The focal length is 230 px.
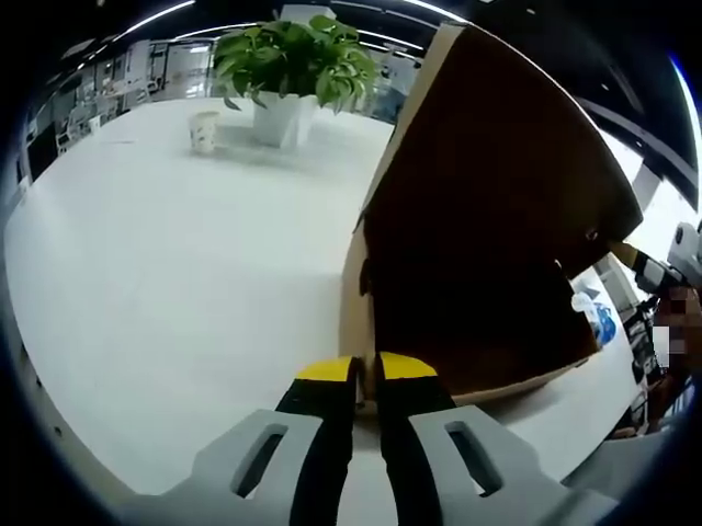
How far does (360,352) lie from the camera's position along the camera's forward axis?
120mm

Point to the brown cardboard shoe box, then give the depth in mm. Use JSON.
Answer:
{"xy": [461, 329], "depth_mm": 226}

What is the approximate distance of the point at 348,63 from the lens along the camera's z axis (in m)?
0.365

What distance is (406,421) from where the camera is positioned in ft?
0.185

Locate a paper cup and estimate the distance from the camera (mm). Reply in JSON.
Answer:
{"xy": [203, 129], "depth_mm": 337}

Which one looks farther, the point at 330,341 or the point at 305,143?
the point at 305,143

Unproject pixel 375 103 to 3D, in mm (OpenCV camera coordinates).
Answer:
(191, -1947, 2548)

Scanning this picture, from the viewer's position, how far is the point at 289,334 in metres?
0.192

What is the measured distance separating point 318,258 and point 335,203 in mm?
120

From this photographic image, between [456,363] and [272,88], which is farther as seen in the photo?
[272,88]

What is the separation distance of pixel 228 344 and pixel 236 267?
0.087m

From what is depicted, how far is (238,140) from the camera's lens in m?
0.446

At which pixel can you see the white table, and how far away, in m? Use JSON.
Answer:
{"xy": [165, 285], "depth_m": 0.178}

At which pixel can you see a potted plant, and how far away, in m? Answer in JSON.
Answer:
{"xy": [291, 66], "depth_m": 0.301}

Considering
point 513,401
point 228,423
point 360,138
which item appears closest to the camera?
point 228,423

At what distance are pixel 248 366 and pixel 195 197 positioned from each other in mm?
265

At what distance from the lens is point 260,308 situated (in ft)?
0.658

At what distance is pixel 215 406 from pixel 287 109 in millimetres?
493

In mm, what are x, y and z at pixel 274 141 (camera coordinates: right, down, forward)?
(-192, -250, 450)

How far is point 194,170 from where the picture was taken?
0.327m

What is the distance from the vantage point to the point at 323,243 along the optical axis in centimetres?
28.2
